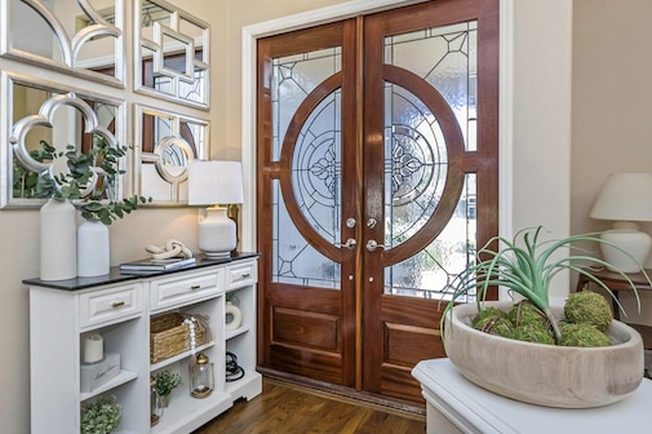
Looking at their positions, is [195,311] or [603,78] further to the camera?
[603,78]

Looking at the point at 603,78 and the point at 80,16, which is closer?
the point at 80,16

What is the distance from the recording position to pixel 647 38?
275 centimetres

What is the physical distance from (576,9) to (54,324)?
3825 mm

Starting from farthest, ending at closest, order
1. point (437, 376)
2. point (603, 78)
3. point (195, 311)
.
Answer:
1. point (603, 78)
2. point (195, 311)
3. point (437, 376)

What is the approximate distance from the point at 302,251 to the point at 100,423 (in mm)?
1501

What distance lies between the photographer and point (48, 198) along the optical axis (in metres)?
1.85

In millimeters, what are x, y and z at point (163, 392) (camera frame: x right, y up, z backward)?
(-892, -958, -2191)

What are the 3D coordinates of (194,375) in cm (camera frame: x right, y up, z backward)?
(-78, -94, -237)

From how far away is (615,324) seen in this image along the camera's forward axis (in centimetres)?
78

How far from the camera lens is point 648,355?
273 centimetres

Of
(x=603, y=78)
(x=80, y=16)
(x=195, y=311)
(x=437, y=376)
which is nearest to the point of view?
(x=437, y=376)

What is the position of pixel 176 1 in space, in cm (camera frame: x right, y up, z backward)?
(-97, 139, -257)

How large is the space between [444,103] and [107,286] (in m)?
2.02

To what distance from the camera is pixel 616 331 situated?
766mm

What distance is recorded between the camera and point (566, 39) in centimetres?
202

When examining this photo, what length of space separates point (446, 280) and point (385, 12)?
172 cm

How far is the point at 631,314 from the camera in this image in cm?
284

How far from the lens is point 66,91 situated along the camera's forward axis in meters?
1.93

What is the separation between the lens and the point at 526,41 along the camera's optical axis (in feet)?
6.90

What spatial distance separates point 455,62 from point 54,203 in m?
2.21

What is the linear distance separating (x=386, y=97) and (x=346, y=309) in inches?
55.1

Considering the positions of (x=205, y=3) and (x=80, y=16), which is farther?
(x=205, y=3)
